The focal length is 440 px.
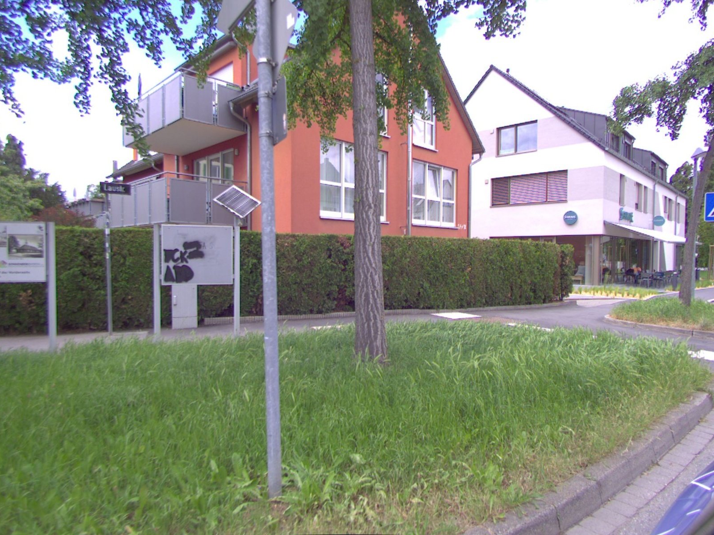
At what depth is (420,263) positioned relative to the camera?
35.4ft

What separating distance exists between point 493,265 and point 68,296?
967cm

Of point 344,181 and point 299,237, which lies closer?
point 299,237

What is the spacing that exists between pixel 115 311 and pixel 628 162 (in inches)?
1096

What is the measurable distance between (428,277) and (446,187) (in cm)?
768

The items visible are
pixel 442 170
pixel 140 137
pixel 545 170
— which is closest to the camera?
pixel 140 137

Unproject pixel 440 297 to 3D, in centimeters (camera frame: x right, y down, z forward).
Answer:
(208, 71, 1110)

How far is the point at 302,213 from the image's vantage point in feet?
39.4

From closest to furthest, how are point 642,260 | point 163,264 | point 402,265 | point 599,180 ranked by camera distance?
point 163,264
point 402,265
point 599,180
point 642,260

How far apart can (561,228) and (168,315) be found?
22.1 m

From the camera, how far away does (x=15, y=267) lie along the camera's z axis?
569cm

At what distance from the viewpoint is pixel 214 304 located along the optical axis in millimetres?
9118

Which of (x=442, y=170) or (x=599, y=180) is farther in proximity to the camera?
(x=599, y=180)

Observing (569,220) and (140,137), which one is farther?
(569,220)

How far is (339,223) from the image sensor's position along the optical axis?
1301 cm

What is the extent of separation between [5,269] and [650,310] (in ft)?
38.9

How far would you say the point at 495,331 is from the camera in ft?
21.3

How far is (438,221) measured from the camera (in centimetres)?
1686

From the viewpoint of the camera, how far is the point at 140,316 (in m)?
8.61

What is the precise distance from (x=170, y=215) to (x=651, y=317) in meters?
11.8

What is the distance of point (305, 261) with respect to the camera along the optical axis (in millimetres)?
9650

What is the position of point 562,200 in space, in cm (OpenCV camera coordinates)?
(1129, -357, 2456)

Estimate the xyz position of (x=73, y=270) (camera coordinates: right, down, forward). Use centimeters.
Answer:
(-526, 6, 813)
